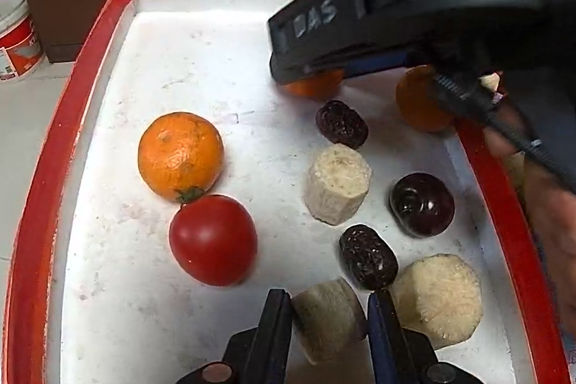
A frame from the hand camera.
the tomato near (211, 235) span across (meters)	0.030
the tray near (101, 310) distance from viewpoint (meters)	0.127
